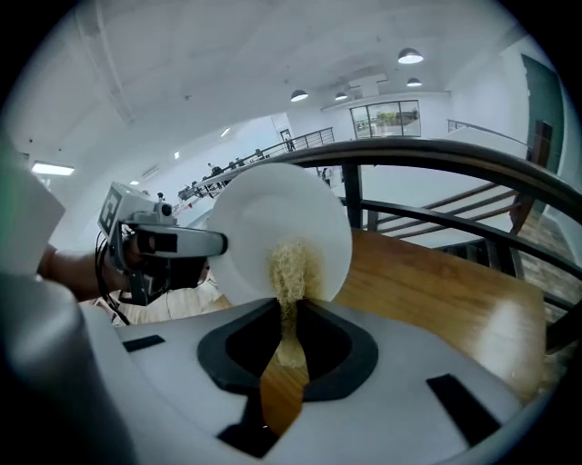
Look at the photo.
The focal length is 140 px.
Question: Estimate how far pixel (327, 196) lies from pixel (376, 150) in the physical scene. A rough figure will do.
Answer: 36 cm

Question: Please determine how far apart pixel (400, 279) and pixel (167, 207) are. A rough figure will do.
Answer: 52 cm

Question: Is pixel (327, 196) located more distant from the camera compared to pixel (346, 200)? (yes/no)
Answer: no

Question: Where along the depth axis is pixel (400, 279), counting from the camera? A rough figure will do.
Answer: 29 cm

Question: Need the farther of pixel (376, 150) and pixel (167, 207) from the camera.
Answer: pixel (376, 150)

